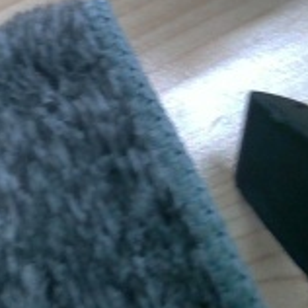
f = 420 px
Input: Give me the range from the camera to the spot at (262, 164). Roughly is fine.
Output: It's roughly 9 centimeters from the lens.
Input: Compute the depth of the spot at (82, 24) in camera coordinates. Roughly is fine.
Output: 10 centimeters.
Input: camera distance: the spot at (248, 233) less than the spot at (34, 193)? Return a boolean.
Output: False
Input: how far is it the spot at (34, 193) to the spot at (264, 51)
Roughly is fine.
Output: Estimated: 8 centimeters.
